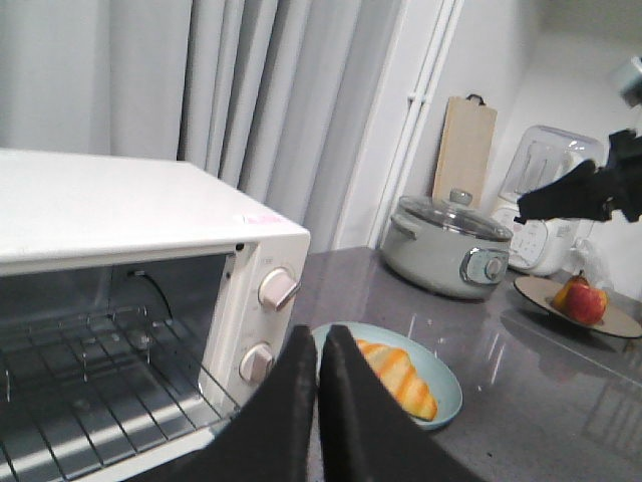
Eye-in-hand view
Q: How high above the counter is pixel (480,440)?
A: 0.0 cm
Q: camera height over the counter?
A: 34.1 cm
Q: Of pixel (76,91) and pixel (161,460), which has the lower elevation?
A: Pixel (161,460)
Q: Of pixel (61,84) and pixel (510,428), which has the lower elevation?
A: Pixel (510,428)
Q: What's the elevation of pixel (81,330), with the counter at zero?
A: 3.9 cm
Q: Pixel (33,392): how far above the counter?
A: 3.9 cm
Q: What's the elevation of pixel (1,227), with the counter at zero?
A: 20.9 cm
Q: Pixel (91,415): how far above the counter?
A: 4.3 cm
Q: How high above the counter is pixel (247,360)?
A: 8.2 cm
